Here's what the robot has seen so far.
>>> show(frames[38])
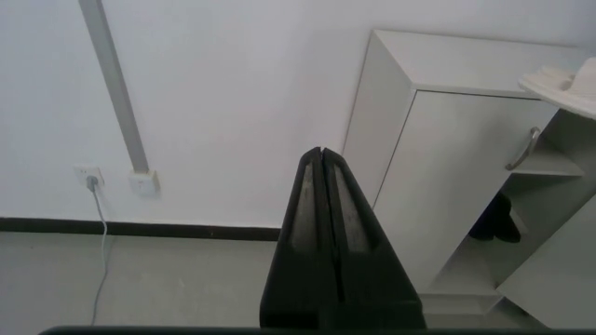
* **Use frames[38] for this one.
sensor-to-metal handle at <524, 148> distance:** 54.9 cm
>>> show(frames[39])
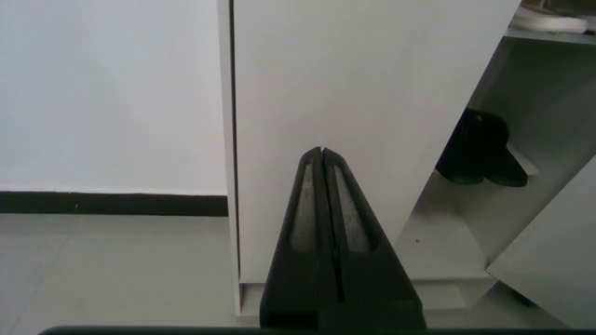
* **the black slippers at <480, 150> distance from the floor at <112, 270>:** 78.1 cm
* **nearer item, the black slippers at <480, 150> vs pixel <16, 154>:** The black slippers at <480, 150>
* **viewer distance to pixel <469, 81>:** 30.5 cm
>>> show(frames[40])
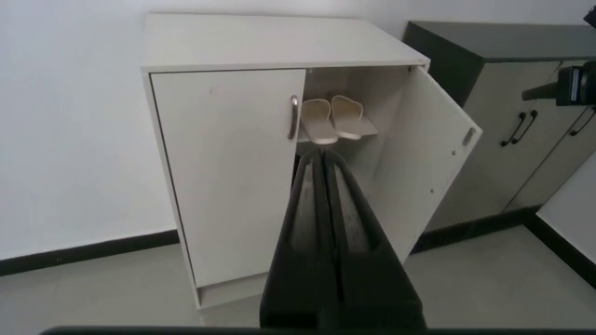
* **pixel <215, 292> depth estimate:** 100.0 cm
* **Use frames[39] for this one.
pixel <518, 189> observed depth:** 55.8 cm
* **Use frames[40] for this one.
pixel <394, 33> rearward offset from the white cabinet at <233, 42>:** 31.9 cm
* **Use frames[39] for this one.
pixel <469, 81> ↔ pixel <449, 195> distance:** 51.3 cm
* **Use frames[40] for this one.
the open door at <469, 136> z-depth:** 54.6 cm
